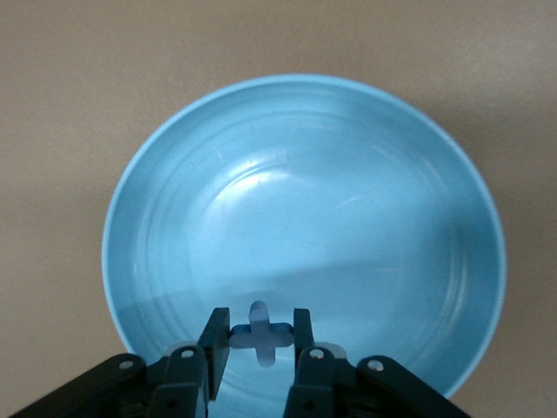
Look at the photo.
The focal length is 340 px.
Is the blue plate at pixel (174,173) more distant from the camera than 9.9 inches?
no
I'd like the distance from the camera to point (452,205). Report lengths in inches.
6.5 inches
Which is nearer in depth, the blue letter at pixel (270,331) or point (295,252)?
the blue letter at pixel (270,331)
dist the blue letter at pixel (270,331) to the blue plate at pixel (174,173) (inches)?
3.7 inches
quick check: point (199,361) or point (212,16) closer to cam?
point (199,361)
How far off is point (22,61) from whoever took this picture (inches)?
7.1 inches
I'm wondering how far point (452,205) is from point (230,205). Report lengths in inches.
4.4 inches
